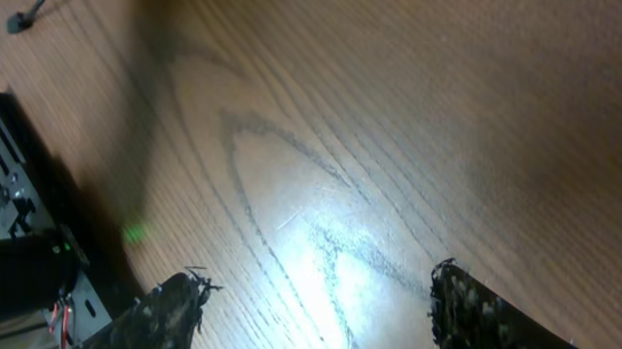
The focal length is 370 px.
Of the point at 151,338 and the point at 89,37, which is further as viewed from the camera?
the point at 89,37

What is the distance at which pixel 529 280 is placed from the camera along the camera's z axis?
19.3cm

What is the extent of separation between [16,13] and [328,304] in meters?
0.420

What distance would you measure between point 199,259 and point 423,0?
232mm

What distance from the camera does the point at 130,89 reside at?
12.16 inches

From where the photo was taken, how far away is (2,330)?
0.267 m

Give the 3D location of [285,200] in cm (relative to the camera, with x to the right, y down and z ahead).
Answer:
(-1.7, 1.8, 25.0)

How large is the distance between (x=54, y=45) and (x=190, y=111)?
0.608 feet

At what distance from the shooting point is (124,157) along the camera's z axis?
12.32 inches

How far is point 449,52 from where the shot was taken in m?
0.207

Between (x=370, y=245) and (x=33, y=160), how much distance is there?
32.5cm

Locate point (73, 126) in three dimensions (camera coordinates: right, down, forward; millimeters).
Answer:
(-220, -45, 340)

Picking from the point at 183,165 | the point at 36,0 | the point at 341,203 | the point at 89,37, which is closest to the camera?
the point at 341,203

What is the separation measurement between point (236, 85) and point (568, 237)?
220mm

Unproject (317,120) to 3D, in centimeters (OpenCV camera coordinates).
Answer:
(0.4, -3.5, 24.0)

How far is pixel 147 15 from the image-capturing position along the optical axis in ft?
0.983

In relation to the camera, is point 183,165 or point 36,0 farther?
point 36,0

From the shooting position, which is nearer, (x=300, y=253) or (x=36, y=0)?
(x=300, y=253)

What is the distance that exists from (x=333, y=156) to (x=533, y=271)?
12.6 cm

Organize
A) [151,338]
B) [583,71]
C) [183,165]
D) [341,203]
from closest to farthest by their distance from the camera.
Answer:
[151,338]
[583,71]
[341,203]
[183,165]

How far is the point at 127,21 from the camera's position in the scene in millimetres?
309

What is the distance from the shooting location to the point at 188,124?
0.931 ft

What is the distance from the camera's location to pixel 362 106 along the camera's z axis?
0.746 ft
